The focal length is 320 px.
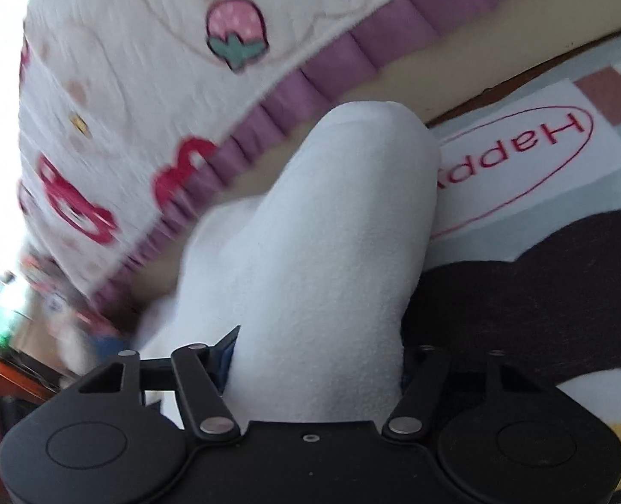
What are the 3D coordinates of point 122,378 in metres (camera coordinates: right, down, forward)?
(-0.055, 0.036, 0.076)

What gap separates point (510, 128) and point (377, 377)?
0.203m

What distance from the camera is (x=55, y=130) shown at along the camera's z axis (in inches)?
14.02

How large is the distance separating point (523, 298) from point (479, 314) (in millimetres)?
26

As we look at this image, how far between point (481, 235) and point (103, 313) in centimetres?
94.6

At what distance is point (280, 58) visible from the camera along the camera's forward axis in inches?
9.71

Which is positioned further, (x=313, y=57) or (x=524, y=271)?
(x=313, y=57)

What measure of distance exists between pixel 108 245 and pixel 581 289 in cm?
74.4

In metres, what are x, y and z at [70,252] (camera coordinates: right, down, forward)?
(-0.622, -0.002, 0.659)

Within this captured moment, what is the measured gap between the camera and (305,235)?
4.77 inches

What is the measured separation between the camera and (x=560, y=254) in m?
0.124

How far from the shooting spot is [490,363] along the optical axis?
0.079 metres

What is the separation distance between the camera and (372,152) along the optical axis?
5.11 inches

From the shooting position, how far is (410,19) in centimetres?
19.5

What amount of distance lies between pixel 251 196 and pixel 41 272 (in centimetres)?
84.5

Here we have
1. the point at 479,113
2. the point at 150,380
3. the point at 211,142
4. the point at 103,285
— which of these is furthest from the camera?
the point at 103,285

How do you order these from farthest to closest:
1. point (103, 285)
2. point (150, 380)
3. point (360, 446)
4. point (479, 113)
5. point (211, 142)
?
point (103, 285) → point (211, 142) → point (479, 113) → point (150, 380) → point (360, 446)

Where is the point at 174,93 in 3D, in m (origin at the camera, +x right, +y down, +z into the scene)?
(-0.144, -0.171, 0.289)

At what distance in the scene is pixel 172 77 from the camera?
273 mm

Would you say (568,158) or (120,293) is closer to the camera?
(568,158)

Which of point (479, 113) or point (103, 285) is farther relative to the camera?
point (103, 285)

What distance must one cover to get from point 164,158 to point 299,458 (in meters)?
0.402

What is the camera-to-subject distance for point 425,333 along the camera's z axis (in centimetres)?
16.7
